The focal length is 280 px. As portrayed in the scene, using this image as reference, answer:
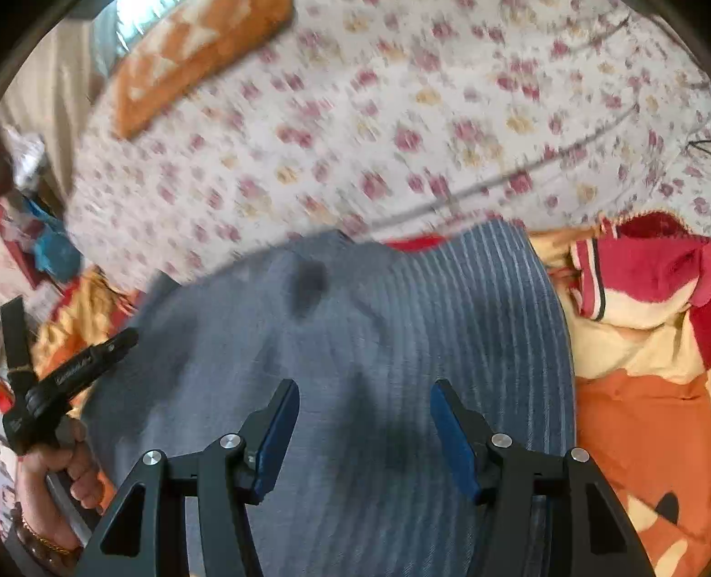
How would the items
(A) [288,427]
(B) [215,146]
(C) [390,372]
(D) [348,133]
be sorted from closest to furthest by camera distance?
(A) [288,427]
(C) [390,372]
(D) [348,133]
(B) [215,146]

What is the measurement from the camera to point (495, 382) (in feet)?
0.422

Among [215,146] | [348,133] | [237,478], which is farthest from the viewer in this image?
[215,146]

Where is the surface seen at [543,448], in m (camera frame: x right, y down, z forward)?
(0.084, 0.070, 0.090)

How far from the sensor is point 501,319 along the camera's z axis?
0.151m

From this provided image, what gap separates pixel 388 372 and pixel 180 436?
0.571 feet

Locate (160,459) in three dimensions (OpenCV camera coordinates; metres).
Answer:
(-0.061, 0.050, 0.058)

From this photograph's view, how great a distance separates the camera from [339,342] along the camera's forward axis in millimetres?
190

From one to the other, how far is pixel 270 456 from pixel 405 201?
0.256 metres

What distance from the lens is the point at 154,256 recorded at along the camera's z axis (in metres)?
0.414

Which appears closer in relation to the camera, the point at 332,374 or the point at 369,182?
the point at 332,374

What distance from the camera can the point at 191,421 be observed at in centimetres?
17.9

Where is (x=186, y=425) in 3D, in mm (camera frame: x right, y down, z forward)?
(-138, 107, 177)

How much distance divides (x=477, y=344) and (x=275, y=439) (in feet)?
0.397

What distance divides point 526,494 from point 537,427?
67mm

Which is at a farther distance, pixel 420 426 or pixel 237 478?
pixel 420 426

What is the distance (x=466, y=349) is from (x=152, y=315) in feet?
1.178

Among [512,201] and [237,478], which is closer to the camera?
[237,478]

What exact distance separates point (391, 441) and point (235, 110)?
1.351ft

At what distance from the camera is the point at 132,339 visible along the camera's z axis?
0.211m

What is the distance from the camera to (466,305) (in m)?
0.170

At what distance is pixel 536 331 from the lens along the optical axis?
0.438ft

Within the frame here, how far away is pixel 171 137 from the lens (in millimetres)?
336
